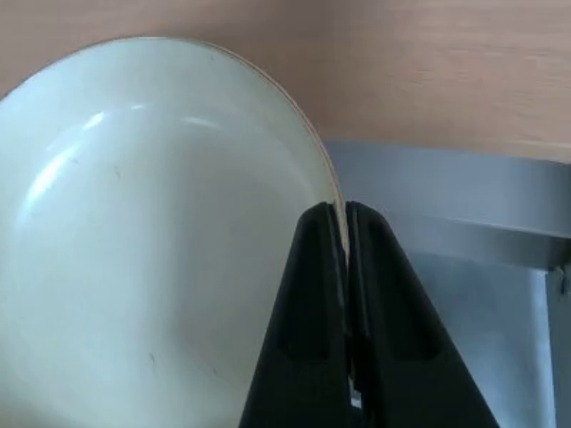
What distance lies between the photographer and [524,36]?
0.575 feet

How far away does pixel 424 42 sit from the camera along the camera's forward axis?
7.43 inches

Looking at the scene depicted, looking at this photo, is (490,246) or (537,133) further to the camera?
(490,246)

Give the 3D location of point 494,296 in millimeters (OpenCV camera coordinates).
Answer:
(398, 157, 862)

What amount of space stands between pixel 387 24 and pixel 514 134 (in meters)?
0.070

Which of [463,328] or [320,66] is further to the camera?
[463,328]

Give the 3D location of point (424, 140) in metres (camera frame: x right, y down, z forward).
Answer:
(0.056, -0.029, 0.185)

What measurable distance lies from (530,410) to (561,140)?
2.674 feet

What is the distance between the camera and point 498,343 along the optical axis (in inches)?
33.16

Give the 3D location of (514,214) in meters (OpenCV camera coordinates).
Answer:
(0.253, 0.001, 0.502)

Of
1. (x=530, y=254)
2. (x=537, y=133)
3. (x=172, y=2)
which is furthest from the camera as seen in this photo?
(x=530, y=254)

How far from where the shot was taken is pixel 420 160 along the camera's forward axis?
54.5 cm

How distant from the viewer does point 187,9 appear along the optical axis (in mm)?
232

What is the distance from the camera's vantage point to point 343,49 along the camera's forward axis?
0.201 metres

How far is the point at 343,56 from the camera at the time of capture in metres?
0.200

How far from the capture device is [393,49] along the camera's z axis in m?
0.193

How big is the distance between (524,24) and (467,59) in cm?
2.4

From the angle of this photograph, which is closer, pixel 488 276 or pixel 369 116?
pixel 369 116

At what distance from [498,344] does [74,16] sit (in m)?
0.852

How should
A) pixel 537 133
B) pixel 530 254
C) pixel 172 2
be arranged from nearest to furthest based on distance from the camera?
pixel 537 133, pixel 172 2, pixel 530 254

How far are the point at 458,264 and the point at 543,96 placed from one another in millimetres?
783

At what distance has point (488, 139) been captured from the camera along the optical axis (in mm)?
175

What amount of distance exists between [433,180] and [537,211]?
0.383 feet
